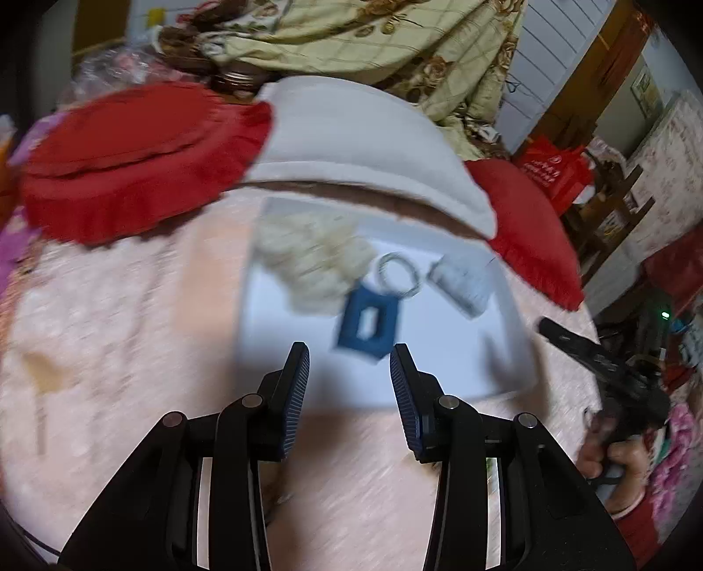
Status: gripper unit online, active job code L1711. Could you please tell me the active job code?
It is L1711.

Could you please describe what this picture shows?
A two-fingered gripper faces a bed where a shallow tray holds a few small items, with pillows and cushions behind it and a hand holding another device at the right.

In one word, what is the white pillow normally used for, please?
Sleeping

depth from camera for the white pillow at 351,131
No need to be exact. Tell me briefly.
It's about 30 centimetres away.

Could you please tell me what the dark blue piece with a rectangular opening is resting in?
It is resting in the white tray.

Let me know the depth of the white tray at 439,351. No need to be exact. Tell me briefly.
Its depth is about 27 centimetres.

